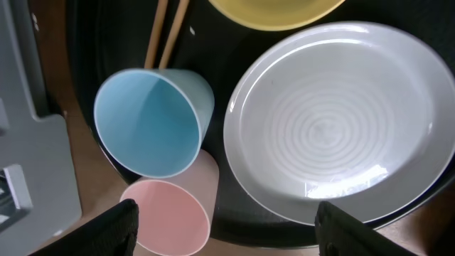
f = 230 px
whats the distance gripper tips -> the plate at x=334, y=121
No need to be exact.
16 centimeters
Could you estimate how far the pink cup at x=167, y=217 is from the camera? No need to be exact.
21 centimeters
to point at the pink cup at x=167, y=217 how must the gripper move in left right and up down
No need to be exact.
5 centimeters to the left, 9 centimeters down
Left or right: where is the blue cup at x=146, y=121 relative to the jaws?
left
how much further forward from the fingertips to the blue cup at x=146, y=121
No need to be exact.
11 centimeters
